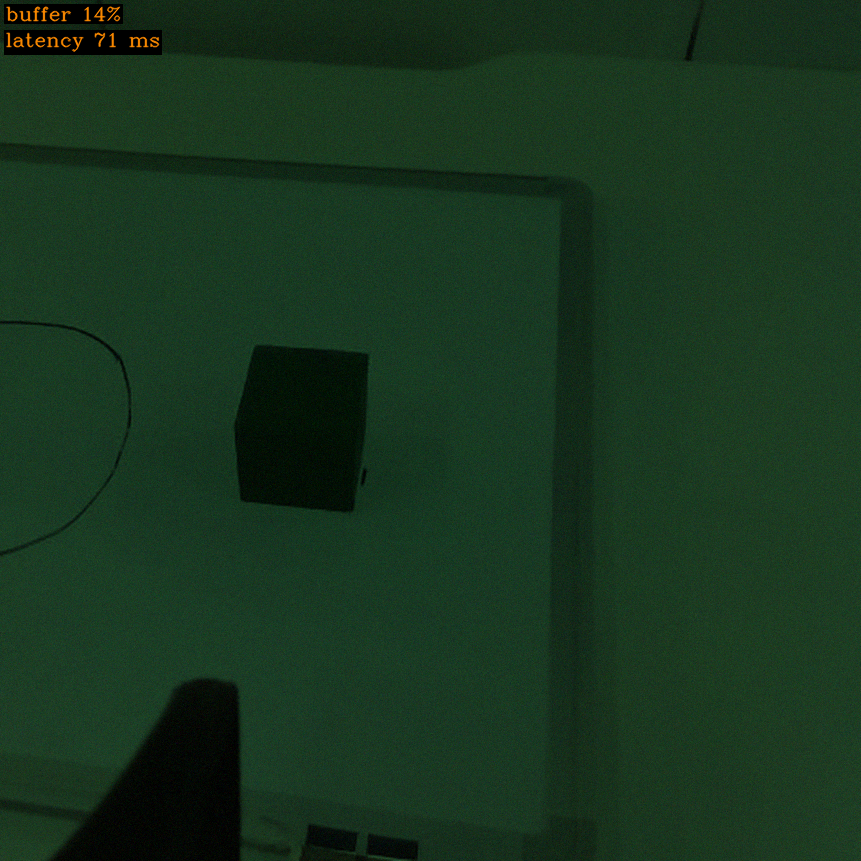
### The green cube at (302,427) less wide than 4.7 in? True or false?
true

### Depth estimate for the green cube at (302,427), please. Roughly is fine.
It's roughly 17 in from the lens.

